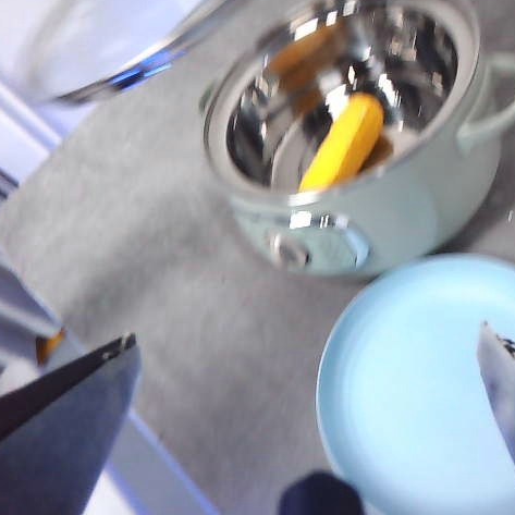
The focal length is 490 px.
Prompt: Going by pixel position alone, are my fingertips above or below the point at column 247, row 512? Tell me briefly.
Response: The fingertips appear above the point at column 247, row 512 in the image.

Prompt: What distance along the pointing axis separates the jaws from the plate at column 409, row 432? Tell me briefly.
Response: Approx. 17.4 cm.

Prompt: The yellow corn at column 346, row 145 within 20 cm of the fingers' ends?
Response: No

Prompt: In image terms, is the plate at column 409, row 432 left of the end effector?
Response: No

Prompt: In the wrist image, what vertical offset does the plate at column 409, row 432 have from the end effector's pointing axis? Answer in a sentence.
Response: I'd say 18.2 cm down.

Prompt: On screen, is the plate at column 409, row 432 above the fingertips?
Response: No.

